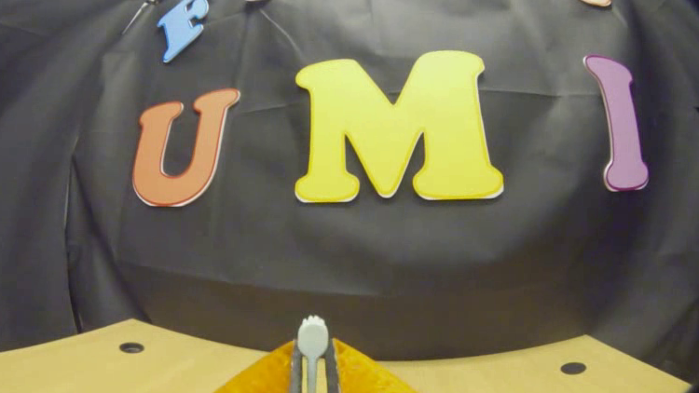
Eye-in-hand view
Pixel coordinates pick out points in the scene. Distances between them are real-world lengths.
The Euclidean distance from point (109, 296) to point (533, 379) measures 40.7 inches.
The camera sees point (540, 221) at a depth of 17.3 inches.
From the camera's viewpoint, the closer of point (109, 296) and point (548, 60) is point (548, 60).
The picture puts point (257, 147) at a depth of 22.8 inches.
Point (533, 379) lies at roughly 13.8 inches from the camera.
Of point (183, 12) and point (285, 310), the camera is closer to point (285, 310).
